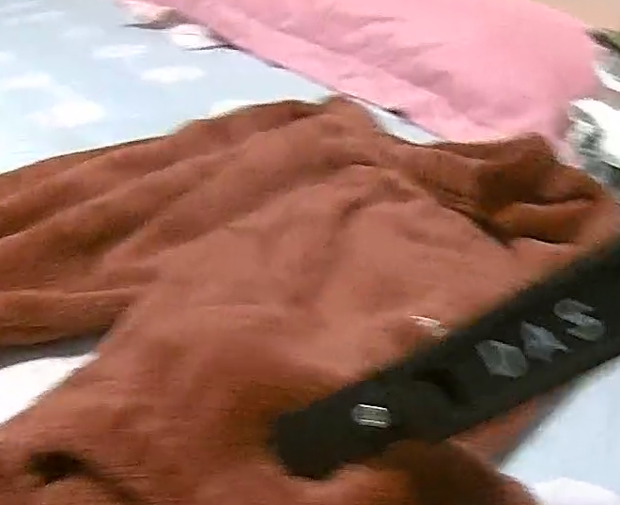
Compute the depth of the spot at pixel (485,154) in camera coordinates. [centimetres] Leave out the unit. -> 50.3
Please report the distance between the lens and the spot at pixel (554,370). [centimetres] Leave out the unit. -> 11.5
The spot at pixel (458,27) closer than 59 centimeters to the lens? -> nope
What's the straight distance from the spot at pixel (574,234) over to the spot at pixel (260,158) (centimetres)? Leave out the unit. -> 22.6
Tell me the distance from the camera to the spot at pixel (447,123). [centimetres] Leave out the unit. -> 72.0
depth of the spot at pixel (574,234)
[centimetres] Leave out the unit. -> 43.5
